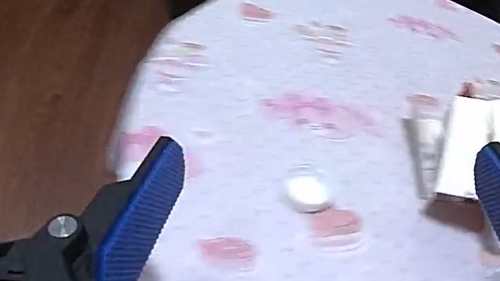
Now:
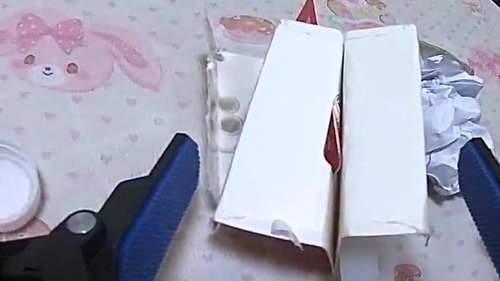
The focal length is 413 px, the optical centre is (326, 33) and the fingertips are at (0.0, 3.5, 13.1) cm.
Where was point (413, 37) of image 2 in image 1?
out of view
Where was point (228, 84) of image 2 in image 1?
[425, 135]
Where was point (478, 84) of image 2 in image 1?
out of view
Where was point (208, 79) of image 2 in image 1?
[413, 133]
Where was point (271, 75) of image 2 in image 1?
[455, 130]
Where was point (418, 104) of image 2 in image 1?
out of view
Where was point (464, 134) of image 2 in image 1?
out of view
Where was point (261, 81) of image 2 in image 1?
[451, 129]
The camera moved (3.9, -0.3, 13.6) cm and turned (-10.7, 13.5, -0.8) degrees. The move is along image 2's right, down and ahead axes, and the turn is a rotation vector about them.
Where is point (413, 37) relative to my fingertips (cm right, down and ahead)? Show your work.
Match in image 1: out of view, so can't triangulate
Depth ≈ 13.3 cm
Right of the camera = (x - centre x) × depth / focal length = (413 - 326) × 13.3 / 413 = 2.8 cm
Down from the camera = (y - centre y) × depth / focal length = (37 - 33) × 13.3 / 413 = 0.1 cm
From the fingertips = (right, down, depth) - fingertips = (2.8, 0.1, 13.3) - (0.0, 3.5, 13.1) = (2.8, -3.4, 0.2) cm
Would closing now pinch that exact spot? no
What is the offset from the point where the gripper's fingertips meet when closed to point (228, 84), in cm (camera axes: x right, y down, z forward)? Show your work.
Match in image 1: (425, 135)
Lens distortion: too large to triangulate
Depth ≈ 16.6 cm
Right of the camera = (x - centre x) × depth / focal length = (228 - 326) × 16.6 / 413 = -3.9 cm
Down from the camera = (y - centre y) × depth / focal length = (84 - 33) × 16.6 / 413 = 2.0 cm
From the fingertips = (right, down, depth) - fingertips = (-3.9, 2.0, 16.6) - (0.0, 3.5, 13.1) = (-3.9, -1.5, 3.5) cm
Would closing now pinch that exact spot? no
